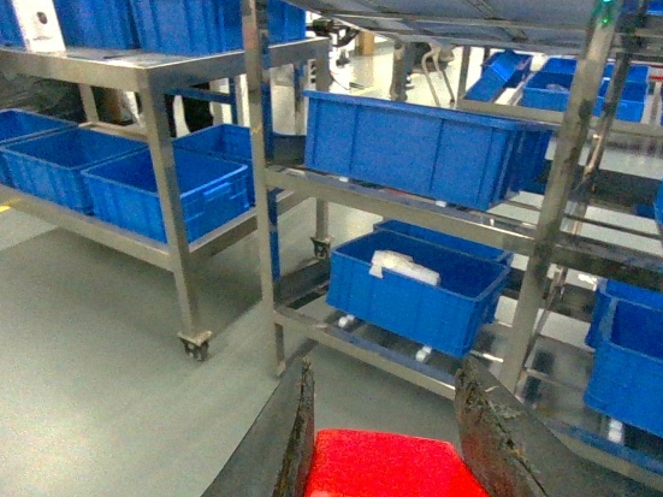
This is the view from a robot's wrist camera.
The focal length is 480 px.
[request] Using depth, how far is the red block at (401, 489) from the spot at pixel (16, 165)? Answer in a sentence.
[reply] The actual distance between the red block at (401, 489) and the spot at pixel (16, 165) is close to 205.3 cm.
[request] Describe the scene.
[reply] Metal shelving racks stand on a smooth grey floor, holding many blue plastic bins. At the bottom edge, a bright red object sits between two dark gripper fingers.
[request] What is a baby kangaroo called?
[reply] A baby kangaroo is called a joey.
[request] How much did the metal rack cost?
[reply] I can't tell the rack's price from a photo.
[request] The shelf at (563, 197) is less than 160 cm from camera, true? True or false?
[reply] true
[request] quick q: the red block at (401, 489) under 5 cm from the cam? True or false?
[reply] false
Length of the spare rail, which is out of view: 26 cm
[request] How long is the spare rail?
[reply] The spare rail is 26 cm long.
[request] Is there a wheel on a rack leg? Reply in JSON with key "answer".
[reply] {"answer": "yes"}
